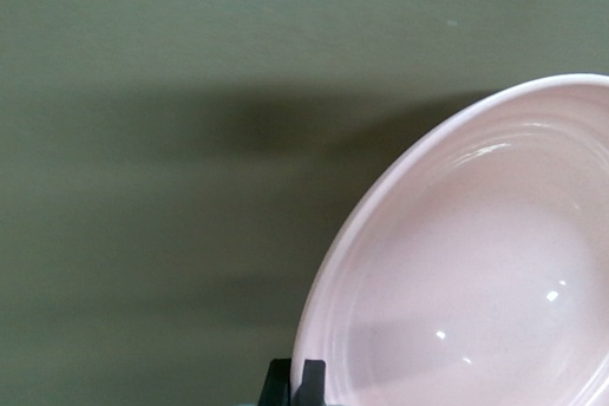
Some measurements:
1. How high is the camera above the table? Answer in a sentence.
The camera is at 8.0in.
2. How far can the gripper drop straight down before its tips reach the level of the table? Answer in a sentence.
The drop is 2.8in.
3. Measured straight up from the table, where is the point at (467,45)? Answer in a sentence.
Its height is 0.0in.
